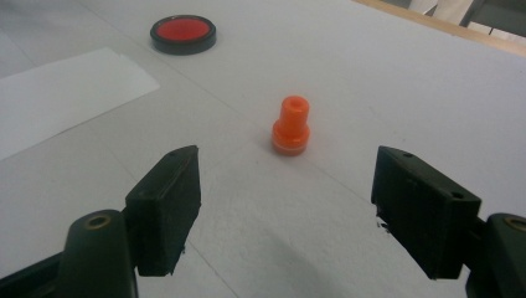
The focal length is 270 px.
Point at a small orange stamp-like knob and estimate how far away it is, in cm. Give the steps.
Pixel: (292, 126)
Edge pixels: (290, 96), (290, 155)
Size in pixels = 155 - 96 = 59 px
Physical size ≈ 4.0 cm
Distance = focal length * physical size / size in pixels = 270 * 4.0 / 59 = 18.3 cm
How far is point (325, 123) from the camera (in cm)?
21.3
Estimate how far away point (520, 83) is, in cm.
26.8
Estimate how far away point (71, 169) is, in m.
0.17
